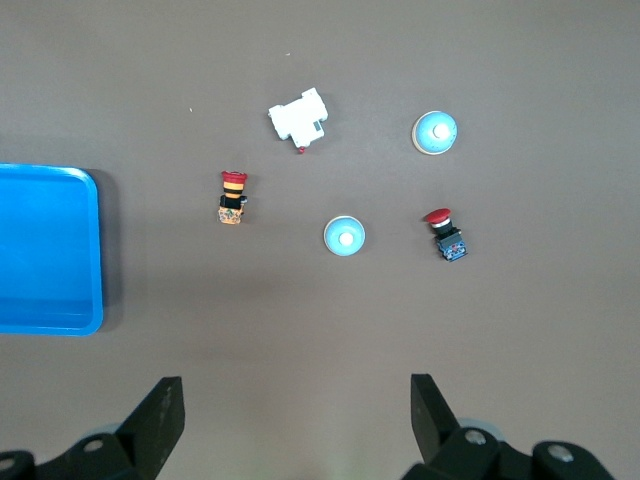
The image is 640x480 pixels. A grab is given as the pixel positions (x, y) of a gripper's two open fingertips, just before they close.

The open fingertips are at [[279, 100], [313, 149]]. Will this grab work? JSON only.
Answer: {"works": true}

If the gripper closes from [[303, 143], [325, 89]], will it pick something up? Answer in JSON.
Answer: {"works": false, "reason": "finger_hits_object"}

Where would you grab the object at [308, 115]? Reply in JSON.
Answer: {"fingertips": [[273, 133], [331, 118]]}

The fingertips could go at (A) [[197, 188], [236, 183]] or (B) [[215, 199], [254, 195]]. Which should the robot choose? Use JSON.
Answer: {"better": "B", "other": "finger_hits_object"}

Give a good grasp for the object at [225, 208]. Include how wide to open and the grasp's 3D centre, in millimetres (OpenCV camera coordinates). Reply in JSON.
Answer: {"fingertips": [[217, 195], [253, 201]], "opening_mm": 57, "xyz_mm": [-133, -67, 595]}

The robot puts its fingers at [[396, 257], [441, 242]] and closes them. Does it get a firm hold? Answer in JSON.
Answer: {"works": false, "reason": "finger_hits_object"}

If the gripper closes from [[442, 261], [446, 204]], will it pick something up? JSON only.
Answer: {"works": true}

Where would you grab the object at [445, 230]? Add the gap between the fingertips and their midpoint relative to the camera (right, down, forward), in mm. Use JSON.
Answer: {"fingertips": [[427, 241], [461, 226]], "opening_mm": 58, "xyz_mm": [193, -12, 610]}

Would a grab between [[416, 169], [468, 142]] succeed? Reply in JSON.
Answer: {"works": false, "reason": "slips"}

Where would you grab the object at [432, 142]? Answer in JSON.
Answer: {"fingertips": [[424, 107], [440, 159]]}

